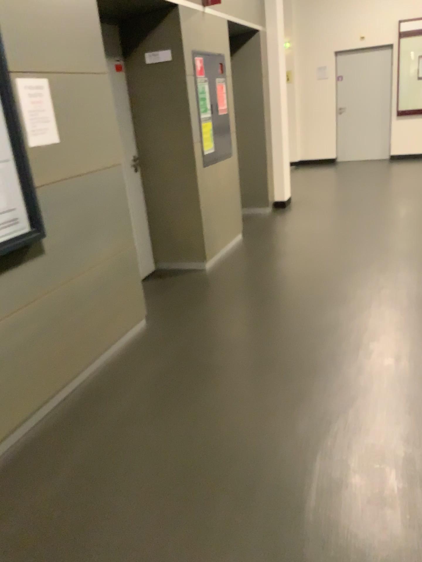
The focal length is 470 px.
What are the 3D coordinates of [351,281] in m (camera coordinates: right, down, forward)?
(1.08, 0.05, 3.59)

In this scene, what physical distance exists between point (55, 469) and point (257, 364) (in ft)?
3.82

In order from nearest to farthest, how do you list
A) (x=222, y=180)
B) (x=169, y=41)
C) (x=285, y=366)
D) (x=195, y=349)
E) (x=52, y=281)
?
(x=52, y=281) → (x=285, y=366) → (x=195, y=349) → (x=169, y=41) → (x=222, y=180)

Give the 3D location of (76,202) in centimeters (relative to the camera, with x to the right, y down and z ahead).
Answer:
(-71, -39, 253)

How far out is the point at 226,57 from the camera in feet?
14.5

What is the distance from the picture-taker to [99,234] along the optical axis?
8.95 ft

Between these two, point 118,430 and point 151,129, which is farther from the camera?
point 151,129

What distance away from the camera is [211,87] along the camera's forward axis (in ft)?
13.9

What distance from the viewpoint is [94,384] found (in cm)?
260

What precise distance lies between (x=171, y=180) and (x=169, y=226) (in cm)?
40

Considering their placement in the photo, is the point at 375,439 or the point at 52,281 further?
the point at 52,281

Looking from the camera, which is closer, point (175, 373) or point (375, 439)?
point (375, 439)

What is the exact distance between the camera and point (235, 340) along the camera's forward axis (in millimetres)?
2928

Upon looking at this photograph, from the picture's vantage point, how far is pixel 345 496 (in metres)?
1.71

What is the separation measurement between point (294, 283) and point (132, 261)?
4.37 ft

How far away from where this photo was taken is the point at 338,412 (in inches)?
85.1

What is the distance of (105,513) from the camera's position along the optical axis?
5.72 ft

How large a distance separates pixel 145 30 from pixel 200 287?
2021mm

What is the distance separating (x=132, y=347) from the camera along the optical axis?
2967 mm

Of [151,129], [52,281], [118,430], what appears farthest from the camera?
[151,129]

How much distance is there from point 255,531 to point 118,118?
266cm

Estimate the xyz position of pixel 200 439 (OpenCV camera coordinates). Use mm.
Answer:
(-44, 726, 2088)

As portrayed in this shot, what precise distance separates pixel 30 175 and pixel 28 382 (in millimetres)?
967
